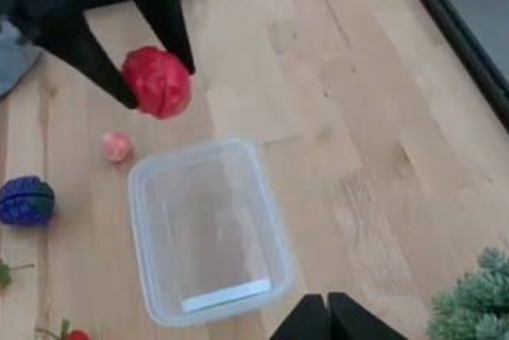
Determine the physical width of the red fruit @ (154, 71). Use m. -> roughly 0.038 m
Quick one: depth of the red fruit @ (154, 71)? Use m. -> Roughly 0.305 m from the viewpoint.
